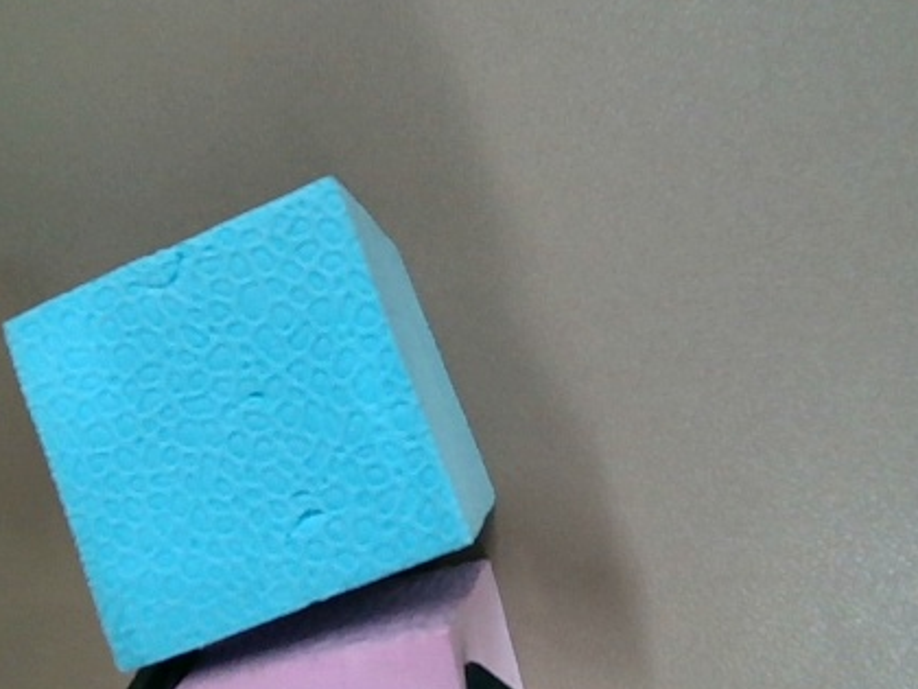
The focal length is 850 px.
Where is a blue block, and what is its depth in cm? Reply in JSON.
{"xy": [256, 436], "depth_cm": 13.1}
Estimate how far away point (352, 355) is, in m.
0.129
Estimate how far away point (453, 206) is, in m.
0.185
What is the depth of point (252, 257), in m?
0.134
